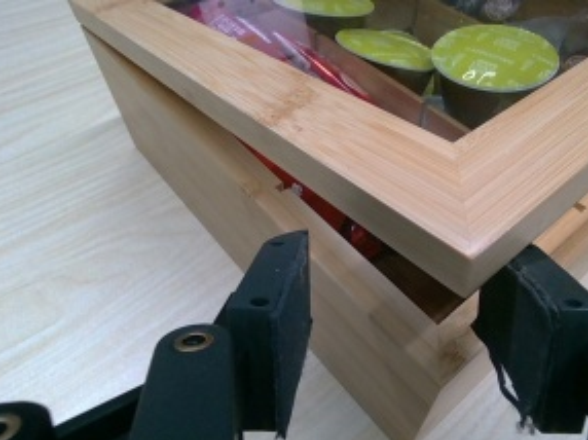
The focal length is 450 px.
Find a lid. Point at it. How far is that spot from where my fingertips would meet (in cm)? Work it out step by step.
Where the fingertips would meet: at (397, 276), depth: about 11.4 cm
Lid: at (496, 58), depth: about 18.6 cm
Ahead = object depth - fingertip depth = 18.6 - 11.4 = 7.2 cm
Right of the fingertips: about 4.8 cm
Down from the fingertips: about -8.7 cm
Straight-line distance = sqrt(ahead^2 + right^2 + down^2) = sqrt(7.2^2 + 4.8^2 + (-8.7)^2) = 12.3 cm
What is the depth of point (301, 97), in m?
0.115
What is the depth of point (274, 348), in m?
0.073
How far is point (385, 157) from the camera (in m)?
0.094
